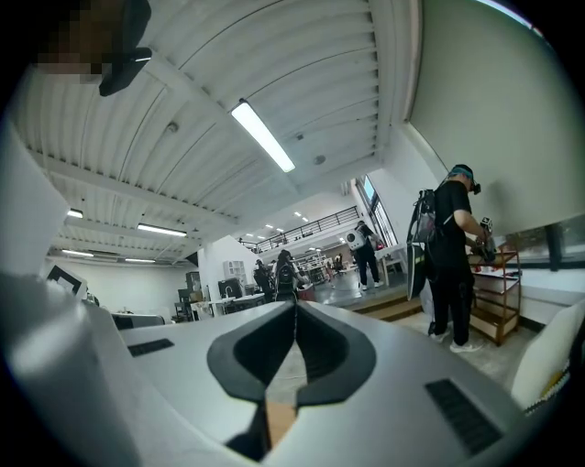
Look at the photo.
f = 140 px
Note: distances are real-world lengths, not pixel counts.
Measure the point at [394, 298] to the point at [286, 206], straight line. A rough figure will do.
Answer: Close to 2.8 metres.
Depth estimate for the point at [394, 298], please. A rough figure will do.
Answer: About 1.8 metres.
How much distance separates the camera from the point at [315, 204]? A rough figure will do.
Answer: That's 5.3 metres.
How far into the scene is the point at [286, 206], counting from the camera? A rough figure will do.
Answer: I'd estimate 3.2 metres.
